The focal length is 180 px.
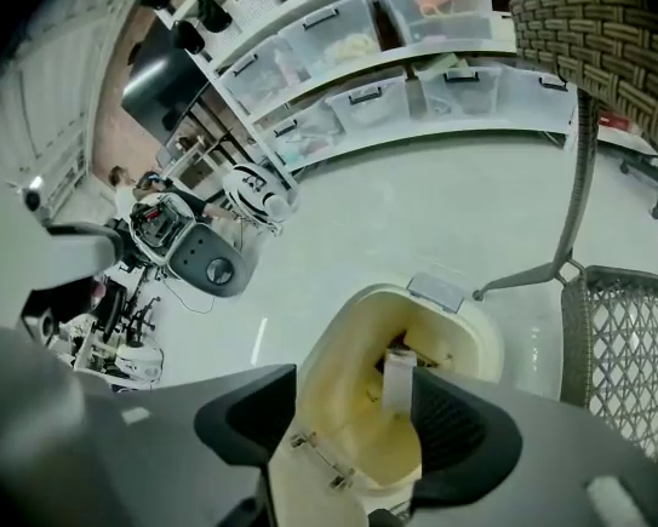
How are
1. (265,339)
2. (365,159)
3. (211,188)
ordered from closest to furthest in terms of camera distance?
(265,339) → (365,159) → (211,188)

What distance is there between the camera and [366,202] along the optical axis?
3.165 feet

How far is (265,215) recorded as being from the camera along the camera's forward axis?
3.959 feet

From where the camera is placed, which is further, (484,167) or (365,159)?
(365,159)

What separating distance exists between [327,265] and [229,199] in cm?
86.6

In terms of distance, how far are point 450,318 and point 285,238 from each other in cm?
108.1

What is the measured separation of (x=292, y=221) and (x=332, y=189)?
334 millimetres

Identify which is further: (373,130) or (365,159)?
(365,159)

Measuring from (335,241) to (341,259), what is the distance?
124 mm

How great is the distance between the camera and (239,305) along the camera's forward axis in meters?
1.07

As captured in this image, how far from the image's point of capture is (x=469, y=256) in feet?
1.85

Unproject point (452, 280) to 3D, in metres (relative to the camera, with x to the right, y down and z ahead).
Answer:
(0.436, 0.055, 0.556)

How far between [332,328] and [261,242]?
1.16 meters

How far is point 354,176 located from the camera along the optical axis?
1.15m

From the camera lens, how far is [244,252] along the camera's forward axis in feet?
4.35

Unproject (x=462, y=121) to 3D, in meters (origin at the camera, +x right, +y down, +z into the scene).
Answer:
(0.689, -0.801, 0.706)

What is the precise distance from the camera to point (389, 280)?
0.748 feet

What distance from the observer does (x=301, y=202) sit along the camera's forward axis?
127.4cm

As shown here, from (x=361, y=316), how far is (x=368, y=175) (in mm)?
1062

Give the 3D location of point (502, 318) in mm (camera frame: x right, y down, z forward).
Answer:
(541, 165, 407)

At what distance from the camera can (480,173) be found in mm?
705

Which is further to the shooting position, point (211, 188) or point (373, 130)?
point (211, 188)

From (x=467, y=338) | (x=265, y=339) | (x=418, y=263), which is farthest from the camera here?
(x=265, y=339)
